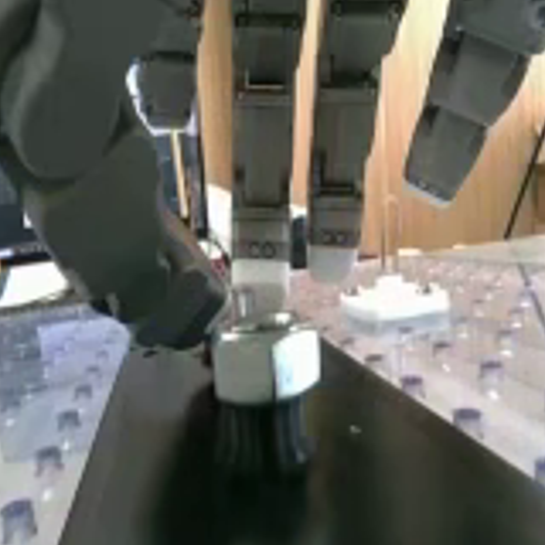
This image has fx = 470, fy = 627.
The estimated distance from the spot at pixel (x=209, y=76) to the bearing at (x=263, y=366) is 2780 mm.
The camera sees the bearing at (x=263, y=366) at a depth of 76 mm.
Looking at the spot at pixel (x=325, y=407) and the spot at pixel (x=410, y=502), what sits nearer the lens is the spot at pixel (x=410, y=502).
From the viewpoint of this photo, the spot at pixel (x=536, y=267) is 293 mm away.
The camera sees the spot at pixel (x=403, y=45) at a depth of 2887 mm.
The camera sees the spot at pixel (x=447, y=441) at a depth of 82 mm.
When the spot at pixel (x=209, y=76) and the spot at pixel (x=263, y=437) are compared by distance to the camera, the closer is the spot at pixel (x=263, y=437).
